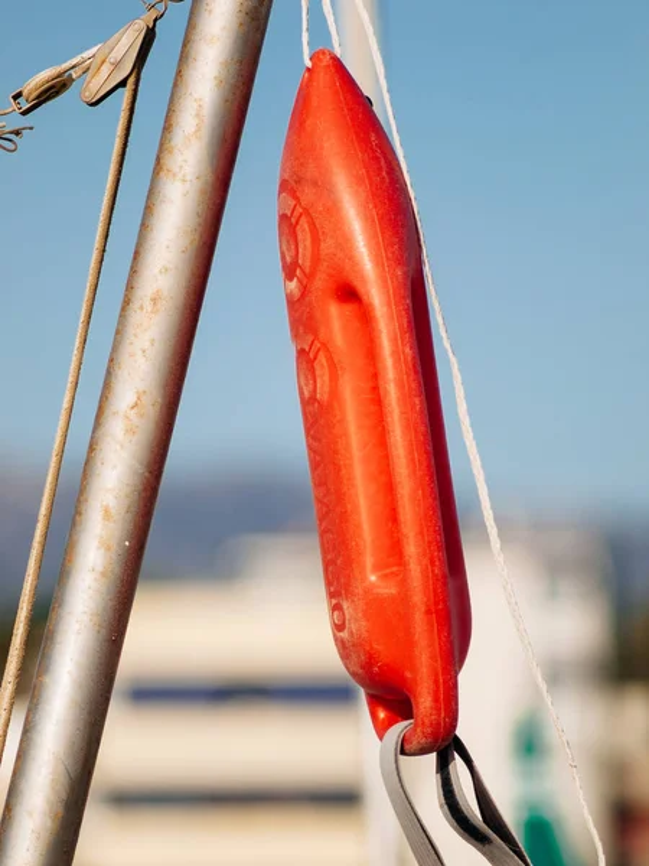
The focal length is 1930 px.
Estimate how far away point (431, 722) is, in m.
1.807
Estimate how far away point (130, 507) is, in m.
1.842
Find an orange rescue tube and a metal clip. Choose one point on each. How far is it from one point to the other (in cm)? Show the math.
Orange rescue tube: at (371, 409), depth ≈ 185.8 cm
Metal clip: at (118, 58), depth ≈ 198.7 cm
Offset across the image ≈ 44.5 cm
Depth offset = 198.7 − 185.8 = 12.9 cm
Distance = √(offset across the image² + depth offset²) = √(44.5² + 12.9²) = 46.3 cm
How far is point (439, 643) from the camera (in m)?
1.801
